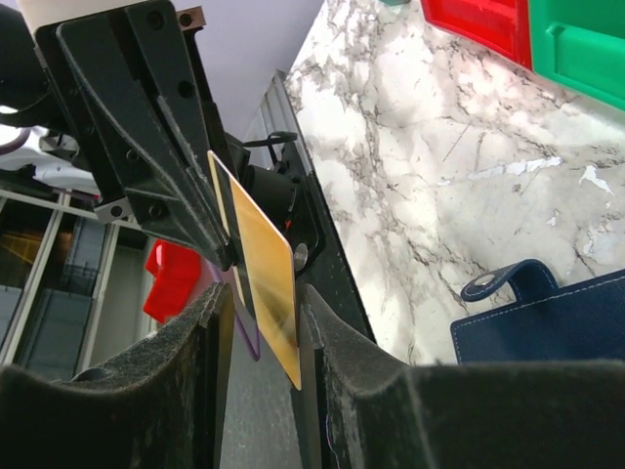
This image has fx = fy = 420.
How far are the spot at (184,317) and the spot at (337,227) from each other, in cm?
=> About 31.3 centimeters apart.
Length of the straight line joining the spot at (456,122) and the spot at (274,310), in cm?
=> The distance is about 22.3 centimeters.
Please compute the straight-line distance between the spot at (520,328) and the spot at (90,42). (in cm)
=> They're about 23.4 centimeters apart.
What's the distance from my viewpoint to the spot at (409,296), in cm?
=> About 30.3 centimeters.
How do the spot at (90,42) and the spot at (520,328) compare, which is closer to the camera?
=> The spot at (90,42) is closer.
